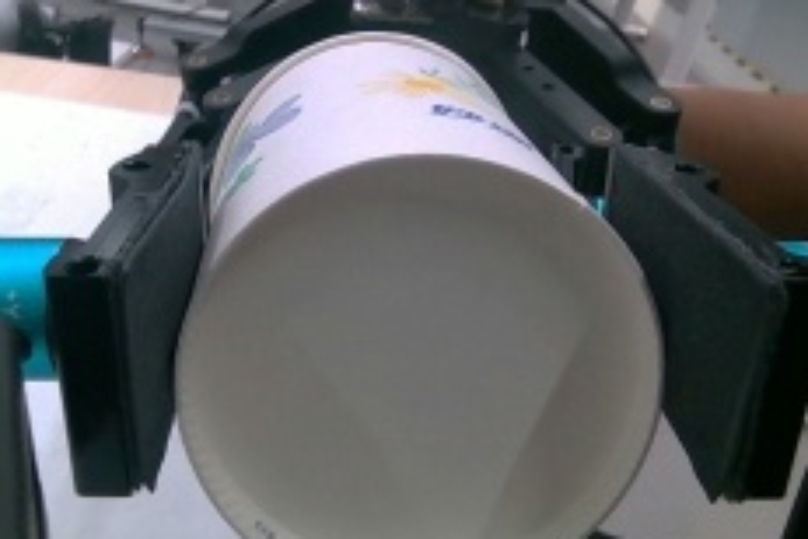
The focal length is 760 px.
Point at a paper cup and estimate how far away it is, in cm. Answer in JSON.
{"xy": [421, 355], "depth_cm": 8.4}
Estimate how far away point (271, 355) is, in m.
0.084
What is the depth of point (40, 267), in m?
0.083
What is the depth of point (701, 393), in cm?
8.4
